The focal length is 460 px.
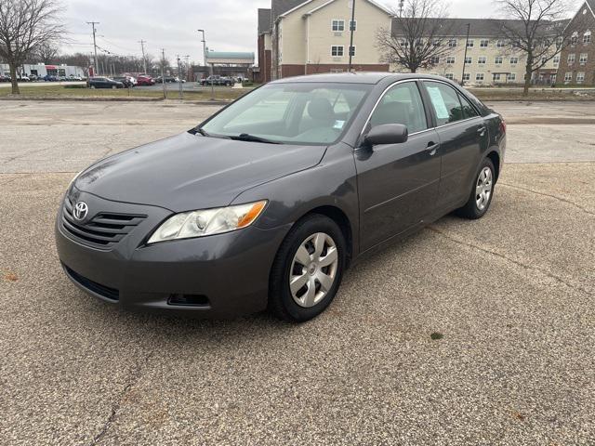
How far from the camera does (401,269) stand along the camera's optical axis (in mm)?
3861

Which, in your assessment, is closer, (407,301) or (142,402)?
(142,402)

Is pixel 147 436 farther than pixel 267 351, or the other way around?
pixel 267 351

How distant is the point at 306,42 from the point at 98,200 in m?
53.5

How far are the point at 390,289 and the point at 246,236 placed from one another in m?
1.49

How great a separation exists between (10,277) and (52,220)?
146 cm

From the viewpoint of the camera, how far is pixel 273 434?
2.09m

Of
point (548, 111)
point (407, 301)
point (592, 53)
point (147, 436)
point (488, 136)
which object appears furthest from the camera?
point (592, 53)

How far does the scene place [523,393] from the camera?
2359mm

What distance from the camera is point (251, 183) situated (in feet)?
8.71

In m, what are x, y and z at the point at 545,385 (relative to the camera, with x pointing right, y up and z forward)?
(1.31, -0.86, 2.42)

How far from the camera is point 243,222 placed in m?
2.50

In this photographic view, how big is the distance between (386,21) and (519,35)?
55.8ft

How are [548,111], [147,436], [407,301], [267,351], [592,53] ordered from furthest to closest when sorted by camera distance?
1. [592,53]
2. [548,111]
3. [407,301]
4. [267,351]
5. [147,436]

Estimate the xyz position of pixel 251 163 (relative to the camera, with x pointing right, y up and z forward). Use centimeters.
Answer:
(-29, 38, 292)

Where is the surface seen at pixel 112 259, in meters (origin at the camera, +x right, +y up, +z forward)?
(-1.01, -0.20, 2.50)

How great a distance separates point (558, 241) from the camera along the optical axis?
4.54 m

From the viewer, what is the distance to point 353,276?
375 cm

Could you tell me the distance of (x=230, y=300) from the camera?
255 centimetres

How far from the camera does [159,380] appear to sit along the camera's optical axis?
2.44 metres

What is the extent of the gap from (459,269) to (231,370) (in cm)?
223

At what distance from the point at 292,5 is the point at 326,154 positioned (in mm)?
59868

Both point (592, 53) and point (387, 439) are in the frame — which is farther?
point (592, 53)
